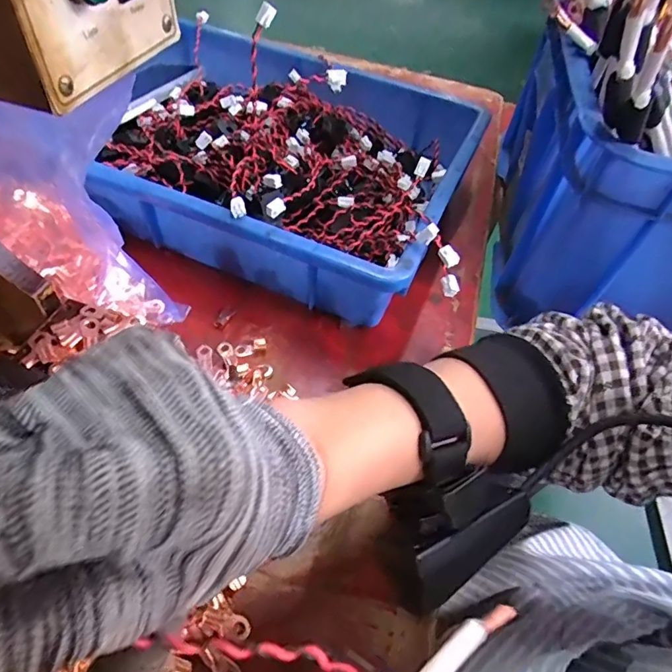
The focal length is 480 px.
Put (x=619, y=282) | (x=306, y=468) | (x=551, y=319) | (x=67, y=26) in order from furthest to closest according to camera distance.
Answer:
(x=619, y=282), (x=551, y=319), (x=67, y=26), (x=306, y=468)

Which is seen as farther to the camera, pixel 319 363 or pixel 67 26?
pixel 319 363

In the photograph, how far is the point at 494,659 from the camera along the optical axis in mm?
332

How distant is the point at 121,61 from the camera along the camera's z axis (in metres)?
0.228

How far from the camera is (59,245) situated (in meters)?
0.359

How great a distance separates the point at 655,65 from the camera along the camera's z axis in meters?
0.254

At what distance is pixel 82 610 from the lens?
4.20 inches

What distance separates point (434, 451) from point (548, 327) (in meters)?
0.109

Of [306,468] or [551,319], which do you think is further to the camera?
[551,319]

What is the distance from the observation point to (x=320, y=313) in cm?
39.5

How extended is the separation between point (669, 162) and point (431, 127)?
285mm

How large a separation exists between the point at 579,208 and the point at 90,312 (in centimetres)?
34.1

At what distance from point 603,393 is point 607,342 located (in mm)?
26

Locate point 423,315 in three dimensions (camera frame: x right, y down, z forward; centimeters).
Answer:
(7.5, -1.7, 41.6)

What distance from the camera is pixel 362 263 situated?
330 mm

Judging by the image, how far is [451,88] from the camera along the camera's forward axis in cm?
71.7

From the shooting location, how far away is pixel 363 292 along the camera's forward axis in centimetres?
34.3

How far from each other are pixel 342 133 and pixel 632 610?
482mm

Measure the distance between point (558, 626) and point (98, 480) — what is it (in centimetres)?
36.9

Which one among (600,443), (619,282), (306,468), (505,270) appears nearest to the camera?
(306,468)

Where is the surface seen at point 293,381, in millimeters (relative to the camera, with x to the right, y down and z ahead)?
(-32, 34, 360)

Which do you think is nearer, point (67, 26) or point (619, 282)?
point (67, 26)

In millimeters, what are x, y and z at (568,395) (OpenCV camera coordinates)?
(114, 29, 236)
